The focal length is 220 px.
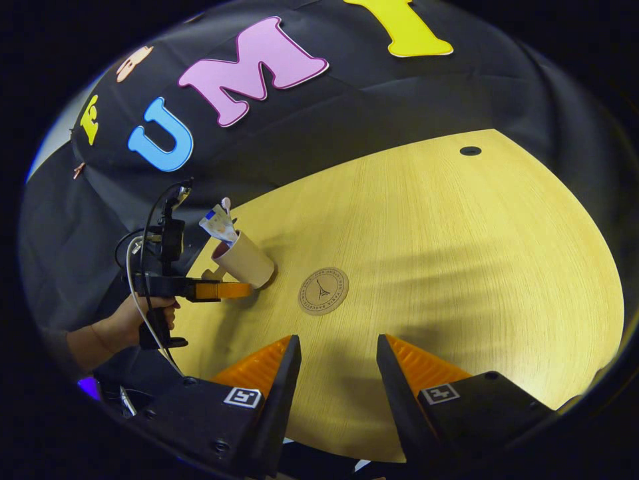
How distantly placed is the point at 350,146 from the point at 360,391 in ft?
2.10

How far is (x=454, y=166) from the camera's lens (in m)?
0.36

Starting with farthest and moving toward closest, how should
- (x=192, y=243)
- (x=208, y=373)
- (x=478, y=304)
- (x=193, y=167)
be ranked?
1. (x=192, y=243)
2. (x=193, y=167)
3. (x=208, y=373)
4. (x=478, y=304)

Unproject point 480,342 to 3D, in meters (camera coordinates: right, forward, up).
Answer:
(0.167, 0.151, -0.121)

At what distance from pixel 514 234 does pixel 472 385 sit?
258mm

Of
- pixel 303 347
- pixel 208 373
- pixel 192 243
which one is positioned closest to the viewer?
pixel 303 347

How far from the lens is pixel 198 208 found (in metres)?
0.86

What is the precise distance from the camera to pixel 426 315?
0.701 feet

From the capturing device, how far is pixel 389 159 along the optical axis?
0.51 metres

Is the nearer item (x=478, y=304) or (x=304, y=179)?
(x=478, y=304)

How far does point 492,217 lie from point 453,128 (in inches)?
14.90

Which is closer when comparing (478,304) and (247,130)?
(478,304)

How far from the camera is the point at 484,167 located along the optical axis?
307mm

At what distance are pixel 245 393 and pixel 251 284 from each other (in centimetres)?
32.5

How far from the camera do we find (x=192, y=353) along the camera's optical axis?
1.345ft

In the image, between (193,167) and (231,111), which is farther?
(193,167)

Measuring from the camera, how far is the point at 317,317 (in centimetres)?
30.3

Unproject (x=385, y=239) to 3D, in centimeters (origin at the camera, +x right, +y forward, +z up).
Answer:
(10.8, 33.9, 0.2)

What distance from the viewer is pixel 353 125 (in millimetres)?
501

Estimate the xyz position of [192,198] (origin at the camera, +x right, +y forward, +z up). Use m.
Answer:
(-0.564, 0.805, 0.210)

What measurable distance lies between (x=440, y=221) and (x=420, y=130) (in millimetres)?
366

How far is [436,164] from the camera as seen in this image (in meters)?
0.40

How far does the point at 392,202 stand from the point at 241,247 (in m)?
0.30
